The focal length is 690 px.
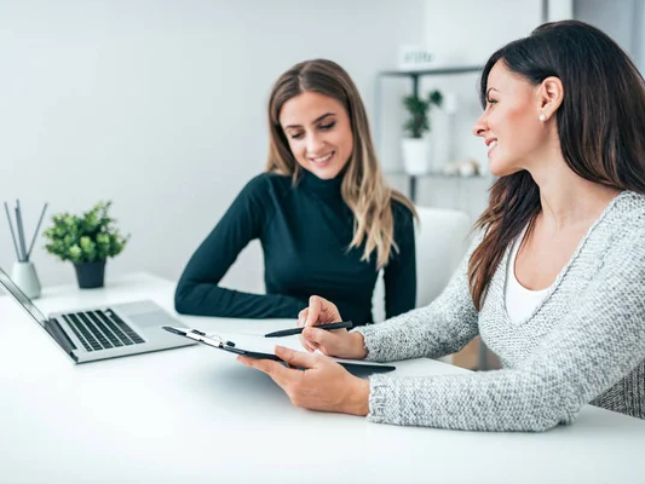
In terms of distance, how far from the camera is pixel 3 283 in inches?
53.3

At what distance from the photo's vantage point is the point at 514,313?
1142mm

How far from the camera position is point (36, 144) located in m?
2.50

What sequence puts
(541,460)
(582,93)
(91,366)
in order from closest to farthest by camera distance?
(541,460) → (582,93) → (91,366)

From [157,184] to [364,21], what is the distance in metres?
1.38

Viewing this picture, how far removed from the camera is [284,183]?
6.24ft

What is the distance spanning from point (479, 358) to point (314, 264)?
1.75 metres

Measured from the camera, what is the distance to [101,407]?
1.02m

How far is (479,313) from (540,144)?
0.33m

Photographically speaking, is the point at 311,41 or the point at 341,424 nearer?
the point at 341,424

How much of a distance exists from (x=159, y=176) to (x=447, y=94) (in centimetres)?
163

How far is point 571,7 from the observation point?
3.13m

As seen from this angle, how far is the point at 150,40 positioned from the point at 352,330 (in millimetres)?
1944

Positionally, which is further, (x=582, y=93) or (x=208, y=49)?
(x=208, y=49)

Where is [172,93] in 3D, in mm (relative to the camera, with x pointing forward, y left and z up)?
(2834, 621, 614)

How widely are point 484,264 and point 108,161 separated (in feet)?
6.17

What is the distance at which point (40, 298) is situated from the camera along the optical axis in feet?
5.96

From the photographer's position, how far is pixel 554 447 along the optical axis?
2.83 feet

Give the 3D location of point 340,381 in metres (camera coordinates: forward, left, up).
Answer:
(0.95, -0.03, -0.19)

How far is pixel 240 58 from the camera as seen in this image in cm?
301

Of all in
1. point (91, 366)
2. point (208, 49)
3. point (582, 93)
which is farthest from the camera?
point (208, 49)

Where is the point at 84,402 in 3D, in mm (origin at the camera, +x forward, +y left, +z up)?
(1046, 365, -245)
